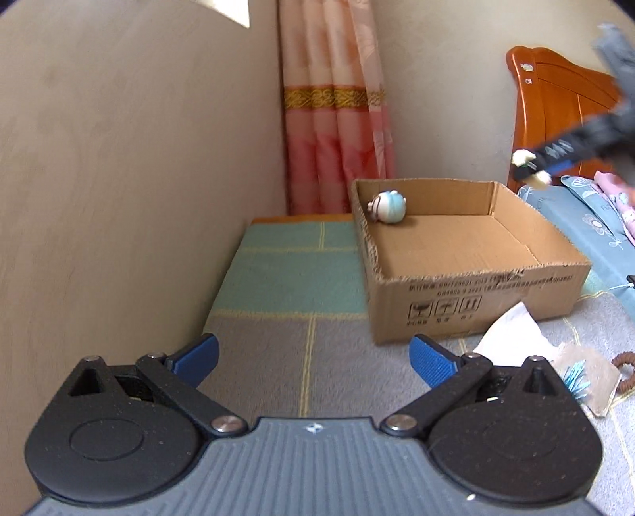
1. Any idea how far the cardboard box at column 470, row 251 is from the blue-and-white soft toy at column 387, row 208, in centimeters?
approximately 13.0cm
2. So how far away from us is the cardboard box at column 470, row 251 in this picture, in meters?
approximately 0.352m
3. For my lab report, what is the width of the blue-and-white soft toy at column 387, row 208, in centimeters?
approximately 5.5cm
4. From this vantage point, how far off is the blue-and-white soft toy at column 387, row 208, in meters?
approximately 0.398m
